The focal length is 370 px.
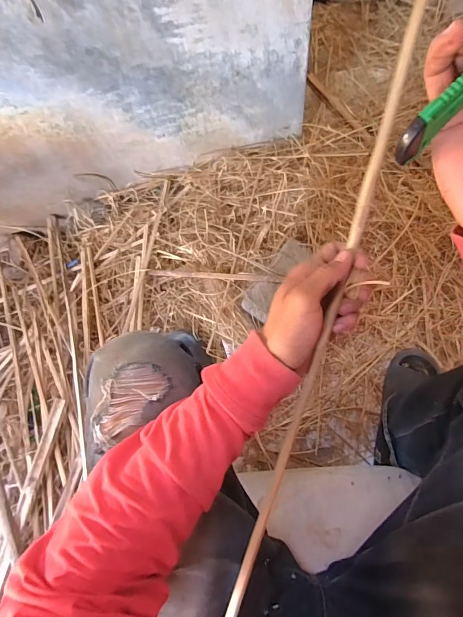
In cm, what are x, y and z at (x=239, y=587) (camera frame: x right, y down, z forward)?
(1.2, 26.9, 36.4)

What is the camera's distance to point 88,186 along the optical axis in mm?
933

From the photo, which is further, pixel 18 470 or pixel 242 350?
pixel 18 470

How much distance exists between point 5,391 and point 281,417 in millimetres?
625

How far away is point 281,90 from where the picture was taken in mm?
817

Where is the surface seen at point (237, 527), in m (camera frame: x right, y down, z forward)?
(0.012, 0.238, 0.412)

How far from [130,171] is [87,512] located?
31.18 inches

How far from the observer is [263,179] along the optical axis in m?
0.954

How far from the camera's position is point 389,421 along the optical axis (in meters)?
0.643

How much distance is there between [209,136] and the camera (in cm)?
88.7

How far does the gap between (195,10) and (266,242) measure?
46.5 centimetres

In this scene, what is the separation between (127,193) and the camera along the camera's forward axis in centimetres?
98.4

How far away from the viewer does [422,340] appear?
2.682 ft

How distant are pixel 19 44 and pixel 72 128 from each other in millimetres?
167

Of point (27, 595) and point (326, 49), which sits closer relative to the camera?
point (27, 595)

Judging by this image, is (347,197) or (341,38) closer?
(347,197)

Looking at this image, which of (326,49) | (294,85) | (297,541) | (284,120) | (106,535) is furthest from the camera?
(326,49)

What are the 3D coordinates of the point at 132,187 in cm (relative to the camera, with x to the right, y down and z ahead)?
(-23.3, -30.1, 97.1)

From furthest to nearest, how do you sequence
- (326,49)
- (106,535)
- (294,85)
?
(326,49)
(294,85)
(106,535)

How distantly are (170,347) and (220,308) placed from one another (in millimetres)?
478

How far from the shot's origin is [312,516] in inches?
22.12

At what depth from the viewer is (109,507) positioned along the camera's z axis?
0.309 meters

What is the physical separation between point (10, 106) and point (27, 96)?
1.36 inches
